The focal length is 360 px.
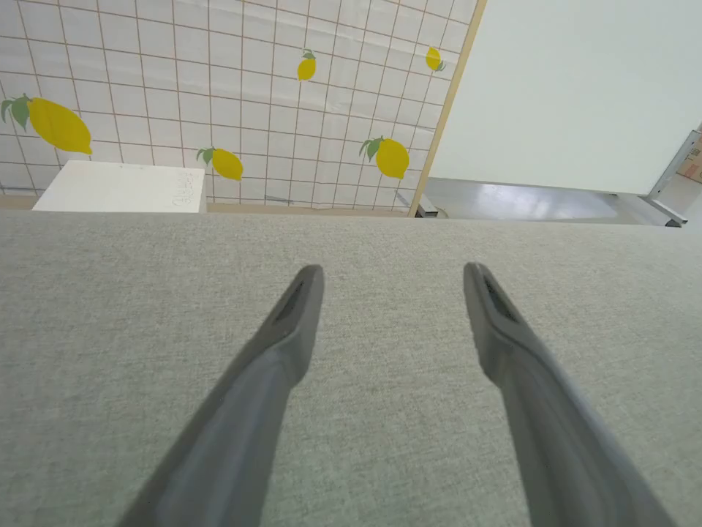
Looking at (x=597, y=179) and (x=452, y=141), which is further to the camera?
(x=597, y=179)

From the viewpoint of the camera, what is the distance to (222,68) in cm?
59.9

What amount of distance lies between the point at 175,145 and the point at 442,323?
64.7cm

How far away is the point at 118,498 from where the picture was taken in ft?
0.374

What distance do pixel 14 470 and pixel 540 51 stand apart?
3.736ft

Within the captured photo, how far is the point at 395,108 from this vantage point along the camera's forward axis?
0.708m

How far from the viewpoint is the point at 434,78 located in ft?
2.251

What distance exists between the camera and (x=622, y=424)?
0.523ft

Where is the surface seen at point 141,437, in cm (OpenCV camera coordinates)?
(-7.2, 6.0, 13.0)

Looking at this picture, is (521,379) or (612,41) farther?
(612,41)

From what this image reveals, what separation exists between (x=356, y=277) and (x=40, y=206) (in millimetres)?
565

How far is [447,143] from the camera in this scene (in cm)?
97.9

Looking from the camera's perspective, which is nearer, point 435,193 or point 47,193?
point 47,193

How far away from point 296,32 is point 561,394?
26.42 inches

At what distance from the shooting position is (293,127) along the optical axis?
0.691m

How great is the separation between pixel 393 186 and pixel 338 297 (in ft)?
2.192

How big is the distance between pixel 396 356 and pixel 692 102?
159.2 cm

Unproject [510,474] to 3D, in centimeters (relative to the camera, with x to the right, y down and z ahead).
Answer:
(6.1, 8.2, 13.5)

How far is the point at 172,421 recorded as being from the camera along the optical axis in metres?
0.135

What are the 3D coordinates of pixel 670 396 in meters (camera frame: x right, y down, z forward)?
(0.172, 0.072, 0.177)

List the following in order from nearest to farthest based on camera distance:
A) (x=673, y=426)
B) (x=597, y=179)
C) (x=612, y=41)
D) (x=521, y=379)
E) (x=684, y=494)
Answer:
(x=521, y=379)
(x=684, y=494)
(x=673, y=426)
(x=612, y=41)
(x=597, y=179)

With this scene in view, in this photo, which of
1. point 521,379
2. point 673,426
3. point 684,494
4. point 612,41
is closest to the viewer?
point 521,379

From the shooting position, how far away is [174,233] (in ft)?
0.753
